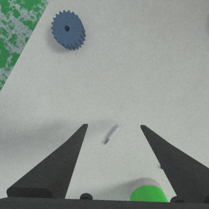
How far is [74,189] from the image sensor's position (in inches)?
8.10

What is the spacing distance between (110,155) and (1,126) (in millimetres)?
193

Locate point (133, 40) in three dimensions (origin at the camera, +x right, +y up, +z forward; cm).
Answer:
(4.1, 8.9, 14.7)

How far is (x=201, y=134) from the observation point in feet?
0.575

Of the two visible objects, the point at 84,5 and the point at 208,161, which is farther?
the point at 208,161

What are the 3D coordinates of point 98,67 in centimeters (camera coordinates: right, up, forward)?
(-0.9, 5.5, 15.6)

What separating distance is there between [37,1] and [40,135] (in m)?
0.891

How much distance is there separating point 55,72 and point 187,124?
22.4 centimetres

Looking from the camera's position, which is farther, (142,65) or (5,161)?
(5,161)

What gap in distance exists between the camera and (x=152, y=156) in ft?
0.611

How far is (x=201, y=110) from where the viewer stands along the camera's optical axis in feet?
0.547

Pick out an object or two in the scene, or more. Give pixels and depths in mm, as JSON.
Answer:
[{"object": "gear", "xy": [74, 31], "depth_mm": 129}, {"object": "plug", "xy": [112, 133], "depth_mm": 171}]

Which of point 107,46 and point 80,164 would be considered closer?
point 107,46

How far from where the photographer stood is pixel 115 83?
0.526ft

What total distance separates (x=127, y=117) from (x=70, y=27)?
146mm

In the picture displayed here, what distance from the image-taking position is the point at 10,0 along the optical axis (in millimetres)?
655

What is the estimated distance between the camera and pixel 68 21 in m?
0.127

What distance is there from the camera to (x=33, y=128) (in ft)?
0.589
